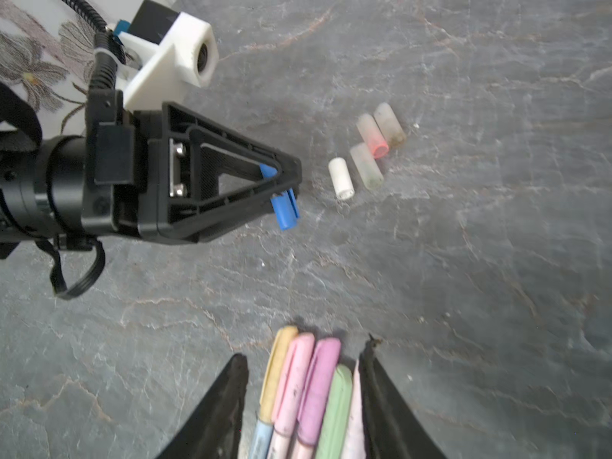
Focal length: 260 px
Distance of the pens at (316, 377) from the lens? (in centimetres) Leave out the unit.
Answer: 17
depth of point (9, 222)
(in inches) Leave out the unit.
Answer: 5
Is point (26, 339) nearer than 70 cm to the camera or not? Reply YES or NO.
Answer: YES
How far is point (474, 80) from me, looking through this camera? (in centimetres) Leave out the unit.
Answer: 22
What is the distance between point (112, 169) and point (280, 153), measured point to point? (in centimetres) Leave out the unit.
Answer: 8
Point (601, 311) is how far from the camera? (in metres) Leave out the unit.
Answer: 0.15
